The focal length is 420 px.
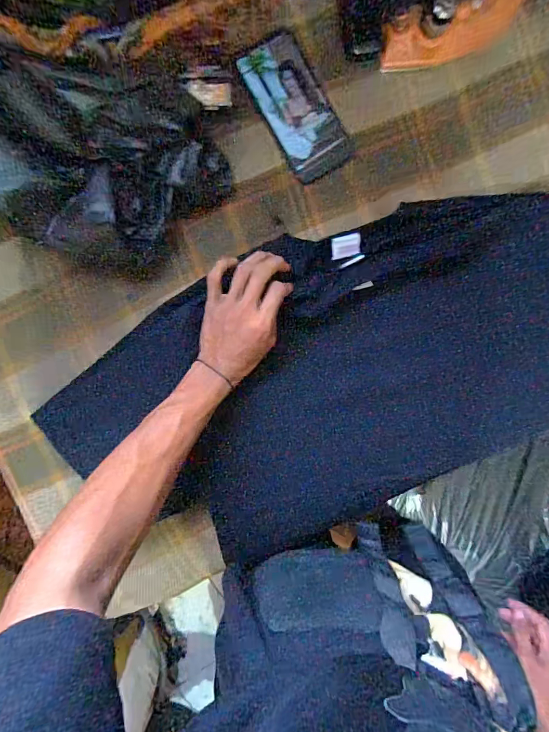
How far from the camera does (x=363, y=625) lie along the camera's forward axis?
384mm

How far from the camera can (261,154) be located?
1.689ft

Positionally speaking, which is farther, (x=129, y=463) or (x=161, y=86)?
(x=161, y=86)

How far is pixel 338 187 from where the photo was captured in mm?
537

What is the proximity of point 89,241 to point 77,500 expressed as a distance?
11.73 inches

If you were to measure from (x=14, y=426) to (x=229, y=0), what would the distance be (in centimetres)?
55.2

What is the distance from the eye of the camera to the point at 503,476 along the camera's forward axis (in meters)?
1.198

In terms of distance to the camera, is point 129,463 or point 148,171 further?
point 148,171

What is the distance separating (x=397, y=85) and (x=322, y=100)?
101 millimetres

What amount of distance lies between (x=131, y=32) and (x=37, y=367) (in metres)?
0.388

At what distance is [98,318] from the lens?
522 mm

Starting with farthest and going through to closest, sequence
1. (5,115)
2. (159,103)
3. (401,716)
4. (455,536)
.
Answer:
1. (455,536)
2. (159,103)
3. (5,115)
4. (401,716)

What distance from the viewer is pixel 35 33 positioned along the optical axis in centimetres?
41.5

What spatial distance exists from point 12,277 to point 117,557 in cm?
37.3

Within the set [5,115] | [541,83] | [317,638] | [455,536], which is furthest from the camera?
[455,536]

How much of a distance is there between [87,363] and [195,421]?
186mm

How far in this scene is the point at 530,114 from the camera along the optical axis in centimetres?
54.0

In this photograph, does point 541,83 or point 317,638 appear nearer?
point 317,638

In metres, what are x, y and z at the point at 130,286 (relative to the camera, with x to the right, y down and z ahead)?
(-0.180, -0.100, 0.522)

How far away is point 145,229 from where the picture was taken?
19.81 inches

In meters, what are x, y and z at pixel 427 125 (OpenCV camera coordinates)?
(0.196, -0.310, 0.538)

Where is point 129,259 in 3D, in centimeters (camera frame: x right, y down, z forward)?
(-17.8, -13.1, 51.1)

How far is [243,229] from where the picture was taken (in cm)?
52.5
